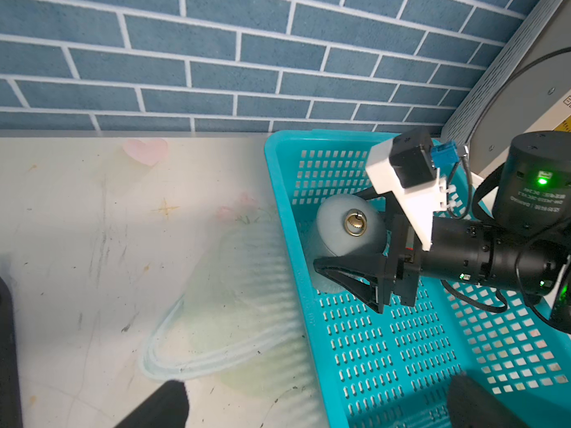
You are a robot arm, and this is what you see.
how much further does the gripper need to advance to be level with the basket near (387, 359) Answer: 155 millimeters or so.
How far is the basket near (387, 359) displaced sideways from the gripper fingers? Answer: Estimate: 81 millimeters right.
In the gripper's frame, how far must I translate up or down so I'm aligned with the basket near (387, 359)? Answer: It's 182 millimeters down.
